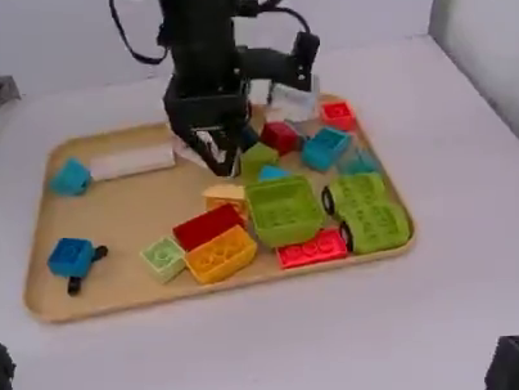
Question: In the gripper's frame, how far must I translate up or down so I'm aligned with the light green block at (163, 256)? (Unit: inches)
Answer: down 7.7in

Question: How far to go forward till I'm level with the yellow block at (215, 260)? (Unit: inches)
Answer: 12.5in

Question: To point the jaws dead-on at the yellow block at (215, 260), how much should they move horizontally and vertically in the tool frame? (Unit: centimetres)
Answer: left 3.4cm, down 19.5cm

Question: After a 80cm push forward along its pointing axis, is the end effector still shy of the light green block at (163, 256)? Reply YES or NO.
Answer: NO

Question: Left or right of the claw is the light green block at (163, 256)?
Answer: left

